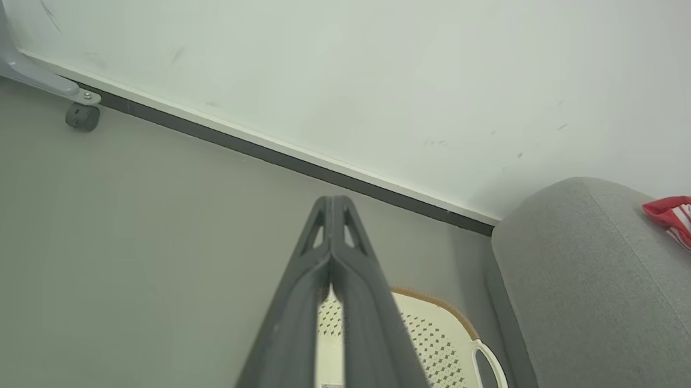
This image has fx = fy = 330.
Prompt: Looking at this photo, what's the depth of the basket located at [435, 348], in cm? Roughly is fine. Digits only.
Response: 53

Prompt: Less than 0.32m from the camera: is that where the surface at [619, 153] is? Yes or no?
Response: No.

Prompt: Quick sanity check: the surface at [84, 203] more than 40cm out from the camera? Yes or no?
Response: Yes.

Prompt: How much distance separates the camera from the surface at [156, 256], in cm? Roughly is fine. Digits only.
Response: 52

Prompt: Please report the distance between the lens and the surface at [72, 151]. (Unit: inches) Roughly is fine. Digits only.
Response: 23

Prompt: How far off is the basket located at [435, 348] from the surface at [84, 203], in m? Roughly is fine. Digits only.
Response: 0.64

